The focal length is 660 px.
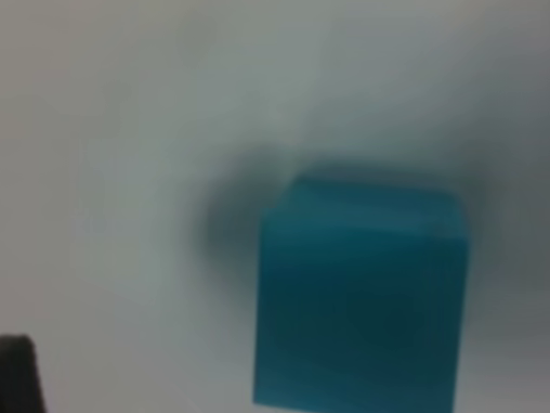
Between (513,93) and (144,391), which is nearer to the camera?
(513,93)

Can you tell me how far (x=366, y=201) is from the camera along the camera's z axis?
14.6 cm

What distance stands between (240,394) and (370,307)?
0.065m

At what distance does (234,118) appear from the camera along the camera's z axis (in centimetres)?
16.5

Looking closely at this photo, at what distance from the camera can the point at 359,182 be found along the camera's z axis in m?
0.162

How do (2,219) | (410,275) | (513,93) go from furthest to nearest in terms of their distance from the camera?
(2,219)
(513,93)
(410,275)

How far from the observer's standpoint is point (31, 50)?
0.172 m

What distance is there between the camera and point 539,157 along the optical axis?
15.3cm

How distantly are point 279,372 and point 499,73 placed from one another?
0.084 m

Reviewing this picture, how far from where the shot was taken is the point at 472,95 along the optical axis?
0.154m

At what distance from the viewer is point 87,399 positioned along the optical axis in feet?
0.611

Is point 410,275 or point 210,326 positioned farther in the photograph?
point 210,326

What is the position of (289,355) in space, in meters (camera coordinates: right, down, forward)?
(0.003, 0.029, 0.132)

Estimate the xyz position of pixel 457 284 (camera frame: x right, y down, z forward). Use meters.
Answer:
(0.034, 0.015, 0.124)

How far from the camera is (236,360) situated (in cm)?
17.6

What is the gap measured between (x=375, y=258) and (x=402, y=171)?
40 mm

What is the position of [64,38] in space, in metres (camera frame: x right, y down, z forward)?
(-0.054, -0.043, 0.170)

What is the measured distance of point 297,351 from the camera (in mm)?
132

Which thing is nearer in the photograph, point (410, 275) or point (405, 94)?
point (410, 275)

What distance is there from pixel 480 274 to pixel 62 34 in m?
0.121

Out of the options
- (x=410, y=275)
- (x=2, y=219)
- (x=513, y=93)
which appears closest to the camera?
(x=410, y=275)

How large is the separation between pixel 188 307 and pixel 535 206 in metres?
0.090
